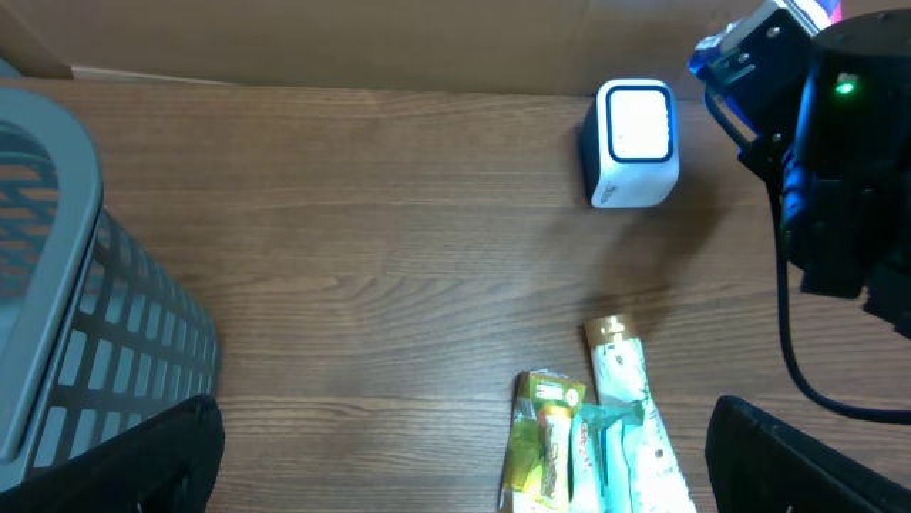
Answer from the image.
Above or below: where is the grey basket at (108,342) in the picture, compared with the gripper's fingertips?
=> Above
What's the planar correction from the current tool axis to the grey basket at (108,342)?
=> 7.8 inches left, 3.3 inches down
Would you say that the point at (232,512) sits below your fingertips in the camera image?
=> Yes
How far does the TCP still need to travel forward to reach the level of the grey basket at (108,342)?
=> 5.5 inches
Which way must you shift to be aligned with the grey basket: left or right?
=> Left
